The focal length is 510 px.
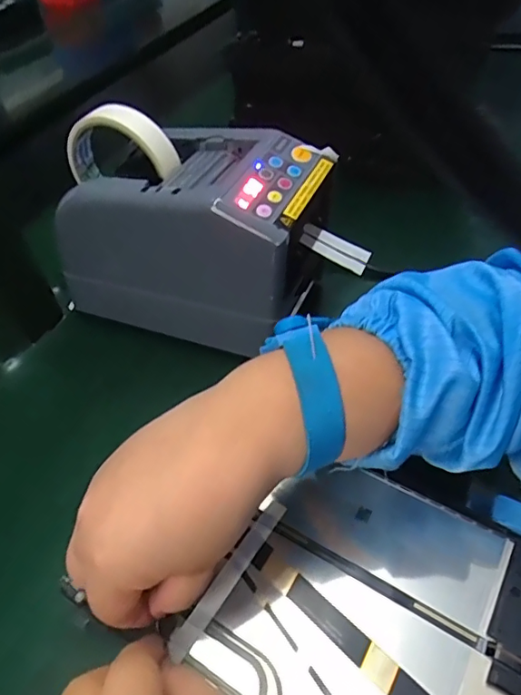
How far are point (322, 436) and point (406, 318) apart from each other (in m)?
0.07

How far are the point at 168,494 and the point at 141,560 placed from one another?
0.03m

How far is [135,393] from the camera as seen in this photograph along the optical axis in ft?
1.28

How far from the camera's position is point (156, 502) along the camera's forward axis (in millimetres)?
206

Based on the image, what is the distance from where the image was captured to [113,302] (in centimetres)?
41.1

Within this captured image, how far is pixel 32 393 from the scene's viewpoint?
39.3 centimetres

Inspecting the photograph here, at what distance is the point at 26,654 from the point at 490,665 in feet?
0.76

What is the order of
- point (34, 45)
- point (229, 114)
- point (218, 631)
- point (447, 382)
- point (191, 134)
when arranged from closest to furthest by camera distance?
point (447, 382) < point (218, 631) < point (191, 134) < point (229, 114) < point (34, 45)

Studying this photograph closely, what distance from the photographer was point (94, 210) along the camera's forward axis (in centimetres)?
34.9

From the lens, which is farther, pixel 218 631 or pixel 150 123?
pixel 150 123

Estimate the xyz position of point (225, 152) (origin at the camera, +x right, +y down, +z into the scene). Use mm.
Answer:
(-26, -144, 376)

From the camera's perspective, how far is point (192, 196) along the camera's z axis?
0.32 meters

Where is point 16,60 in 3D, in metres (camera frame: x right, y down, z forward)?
(-0.694, -0.818, 1.447)

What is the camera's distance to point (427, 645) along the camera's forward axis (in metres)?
0.24

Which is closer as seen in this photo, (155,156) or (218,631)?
(218,631)

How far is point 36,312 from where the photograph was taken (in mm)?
416

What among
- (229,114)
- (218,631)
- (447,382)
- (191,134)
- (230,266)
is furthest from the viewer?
(229,114)

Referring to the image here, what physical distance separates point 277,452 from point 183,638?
0.11m

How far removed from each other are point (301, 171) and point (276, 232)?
0.213 feet

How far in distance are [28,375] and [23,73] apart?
1.44m

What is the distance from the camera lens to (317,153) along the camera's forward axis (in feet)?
1.20

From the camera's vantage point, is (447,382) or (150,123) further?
(150,123)

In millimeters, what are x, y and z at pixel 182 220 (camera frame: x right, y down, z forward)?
(-50, -82, 329)
